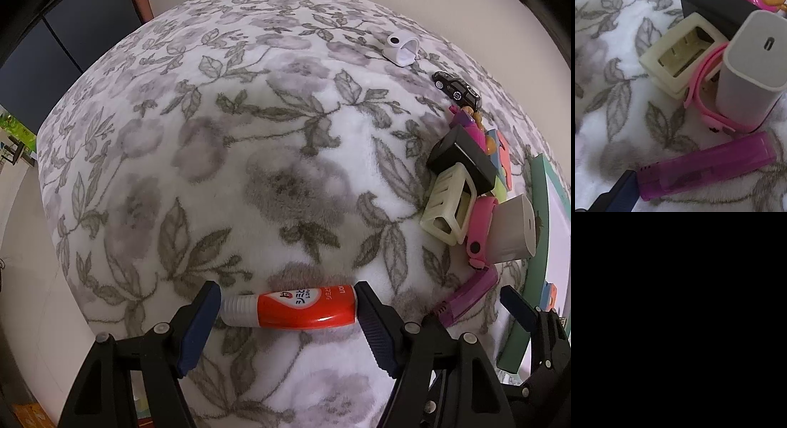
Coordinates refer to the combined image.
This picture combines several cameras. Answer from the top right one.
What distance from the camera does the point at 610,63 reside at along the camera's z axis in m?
0.16

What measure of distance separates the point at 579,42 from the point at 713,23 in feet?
0.48

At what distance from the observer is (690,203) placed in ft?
0.35

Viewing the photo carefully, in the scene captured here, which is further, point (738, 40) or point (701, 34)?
point (701, 34)

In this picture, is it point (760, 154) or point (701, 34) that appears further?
point (701, 34)

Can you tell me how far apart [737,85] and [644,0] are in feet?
0.57

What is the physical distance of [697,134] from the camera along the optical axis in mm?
122

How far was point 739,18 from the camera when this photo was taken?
10.9 cm

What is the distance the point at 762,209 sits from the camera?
95 millimetres

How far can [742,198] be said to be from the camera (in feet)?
0.33

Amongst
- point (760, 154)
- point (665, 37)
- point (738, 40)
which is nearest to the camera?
point (738, 40)

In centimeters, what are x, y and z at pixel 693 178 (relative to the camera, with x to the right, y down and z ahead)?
(0.6, 3.8, 10.2)

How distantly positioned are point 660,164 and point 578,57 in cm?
13.9

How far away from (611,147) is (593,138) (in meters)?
0.02

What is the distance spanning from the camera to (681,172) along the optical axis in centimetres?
10.4

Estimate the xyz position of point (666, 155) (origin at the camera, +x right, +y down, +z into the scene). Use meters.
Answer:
(-0.009, 0.030, 0.120)

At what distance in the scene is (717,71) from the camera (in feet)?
0.34
